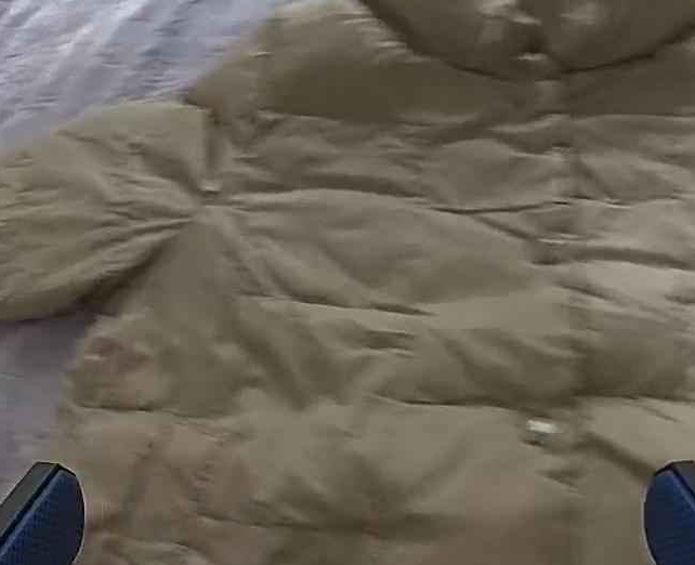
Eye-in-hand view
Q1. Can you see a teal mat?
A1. no

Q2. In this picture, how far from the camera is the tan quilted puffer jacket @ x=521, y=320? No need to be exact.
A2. approximately 33 centimeters

